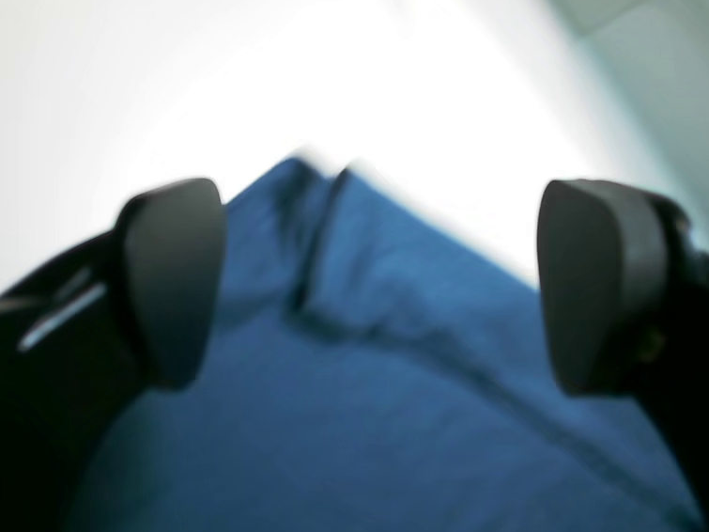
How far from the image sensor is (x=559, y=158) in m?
0.465

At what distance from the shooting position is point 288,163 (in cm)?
30.6

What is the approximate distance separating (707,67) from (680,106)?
4.8 cm

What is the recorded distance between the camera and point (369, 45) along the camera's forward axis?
370mm

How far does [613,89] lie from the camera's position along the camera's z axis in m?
0.539

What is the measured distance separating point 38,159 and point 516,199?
330 millimetres

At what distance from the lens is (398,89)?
1.230ft

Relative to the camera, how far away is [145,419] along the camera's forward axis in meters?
0.231

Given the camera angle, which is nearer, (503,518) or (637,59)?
(503,518)

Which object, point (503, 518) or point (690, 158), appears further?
point (690, 158)

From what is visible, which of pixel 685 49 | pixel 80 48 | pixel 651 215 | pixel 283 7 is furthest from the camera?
pixel 685 49

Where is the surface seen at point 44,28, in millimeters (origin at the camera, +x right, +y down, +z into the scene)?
(-152, -117, 253)

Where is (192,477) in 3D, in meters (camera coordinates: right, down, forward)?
(-0.071, 0.093, 0.235)

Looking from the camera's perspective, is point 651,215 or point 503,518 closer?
point 651,215

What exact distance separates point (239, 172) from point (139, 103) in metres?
0.061

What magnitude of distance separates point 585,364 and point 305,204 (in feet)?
0.780

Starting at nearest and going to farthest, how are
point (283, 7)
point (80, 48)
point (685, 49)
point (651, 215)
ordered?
point (651, 215) < point (80, 48) < point (283, 7) < point (685, 49)

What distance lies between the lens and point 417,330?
0.319m

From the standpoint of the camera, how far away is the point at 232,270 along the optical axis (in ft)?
0.882

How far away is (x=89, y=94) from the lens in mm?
257

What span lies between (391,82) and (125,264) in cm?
33.5

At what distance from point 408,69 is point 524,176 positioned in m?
0.136

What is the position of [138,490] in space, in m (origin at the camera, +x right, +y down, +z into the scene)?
(-0.090, 0.093, 0.223)
